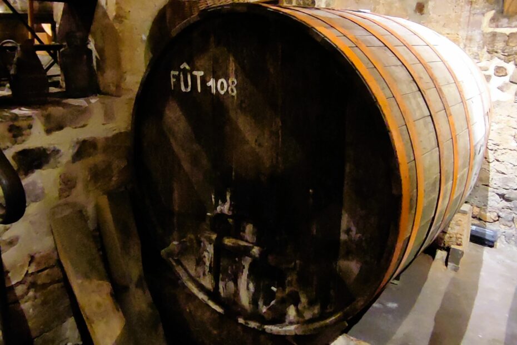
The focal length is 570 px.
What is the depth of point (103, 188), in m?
3.77
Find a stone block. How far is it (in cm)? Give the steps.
Location: (64, 117)
Edges: (40, 119), (92, 113)
Size in the image = sqrt((92 - 40)^2 + (119 - 113)^2) = 52 px
Physical size ≈ 31.5 cm
Depth = focal length * physical size / size in the image = 570 * 31.5 / 52 = 345.3 cm
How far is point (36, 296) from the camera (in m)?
3.52
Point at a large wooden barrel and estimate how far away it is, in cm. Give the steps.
Location: (302, 157)
Edges: (147, 221), (483, 82)
Size in the image = sqrt((483 - 147)^2 + (221 - 82)^2) = 364 px
Physical size ≈ 195.4 cm
Depth = focal length * physical size / size in the image = 570 * 195.4 / 364 = 306.0 cm
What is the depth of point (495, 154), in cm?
495.2
